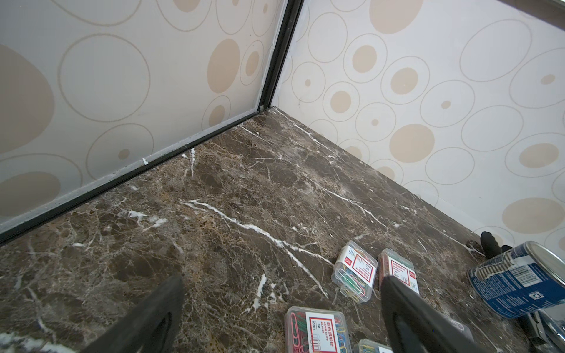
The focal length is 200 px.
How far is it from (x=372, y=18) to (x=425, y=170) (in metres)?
0.402

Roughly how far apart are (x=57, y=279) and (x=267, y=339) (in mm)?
208

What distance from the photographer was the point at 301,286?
261mm

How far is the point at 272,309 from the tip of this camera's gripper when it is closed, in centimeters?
16.6

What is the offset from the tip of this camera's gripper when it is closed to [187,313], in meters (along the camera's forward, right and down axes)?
(0.104, -0.094, 0.080)

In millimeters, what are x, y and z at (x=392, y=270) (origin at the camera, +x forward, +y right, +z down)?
(304, 174, 136)

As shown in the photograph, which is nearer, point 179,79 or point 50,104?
point 50,104

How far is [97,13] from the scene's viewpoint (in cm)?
20.8

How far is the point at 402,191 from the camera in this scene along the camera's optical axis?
0.547 metres

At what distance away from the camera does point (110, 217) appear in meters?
0.234

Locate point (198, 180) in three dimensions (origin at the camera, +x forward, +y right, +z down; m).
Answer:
(0.317, -0.131, 0.007)

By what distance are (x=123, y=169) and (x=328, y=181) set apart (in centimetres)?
39.3

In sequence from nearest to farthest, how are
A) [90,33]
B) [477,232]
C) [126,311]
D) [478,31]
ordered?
[126,311] → [90,33] → [478,31] → [477,232]

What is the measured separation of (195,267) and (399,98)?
57.9 cm

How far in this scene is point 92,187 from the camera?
11.73 inches

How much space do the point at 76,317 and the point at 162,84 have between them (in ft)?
0.960

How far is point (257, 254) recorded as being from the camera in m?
0.269

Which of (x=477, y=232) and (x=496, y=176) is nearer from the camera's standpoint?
(x=496, y=176)

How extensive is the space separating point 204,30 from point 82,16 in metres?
0.172

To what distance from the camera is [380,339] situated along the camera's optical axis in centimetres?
25.2

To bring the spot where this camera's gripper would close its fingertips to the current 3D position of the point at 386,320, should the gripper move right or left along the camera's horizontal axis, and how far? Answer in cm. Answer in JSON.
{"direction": "right", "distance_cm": 4.9}

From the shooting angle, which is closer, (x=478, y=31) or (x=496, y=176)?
(x=478, y=31)

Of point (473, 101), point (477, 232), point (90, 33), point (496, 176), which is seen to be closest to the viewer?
point (90, 33)

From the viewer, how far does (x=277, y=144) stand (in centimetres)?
47.7

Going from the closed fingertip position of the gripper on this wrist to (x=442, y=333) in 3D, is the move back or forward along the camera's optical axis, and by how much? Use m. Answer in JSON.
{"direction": "back", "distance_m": 0.033}

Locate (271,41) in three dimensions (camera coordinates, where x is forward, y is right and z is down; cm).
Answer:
(53.9, -2.3, -34.4)

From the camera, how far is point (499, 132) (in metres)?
0.464
